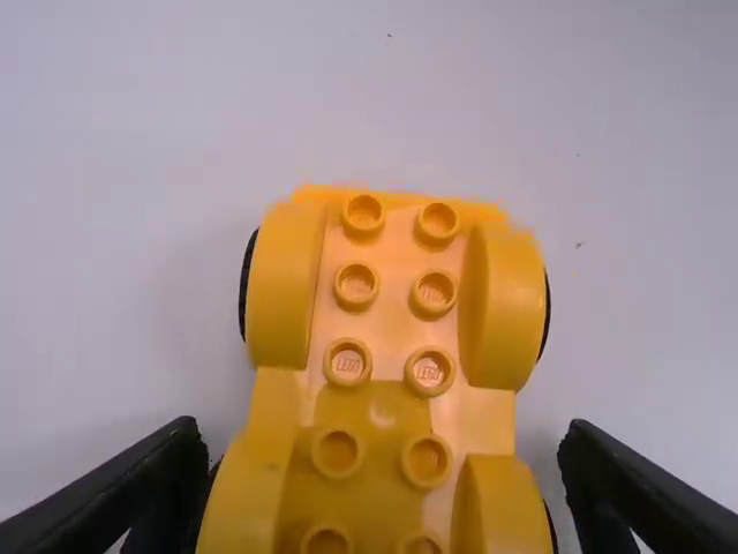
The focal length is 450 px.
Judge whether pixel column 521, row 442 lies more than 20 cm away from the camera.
no
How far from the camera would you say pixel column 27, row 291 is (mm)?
About 108 mm.
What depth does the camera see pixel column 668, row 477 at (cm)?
Roughly 6.8 cm.
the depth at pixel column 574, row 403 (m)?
About 0.108 m from the camera.
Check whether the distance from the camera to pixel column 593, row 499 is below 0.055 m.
no
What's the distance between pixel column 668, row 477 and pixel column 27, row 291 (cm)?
Approximately 13.8 cm.
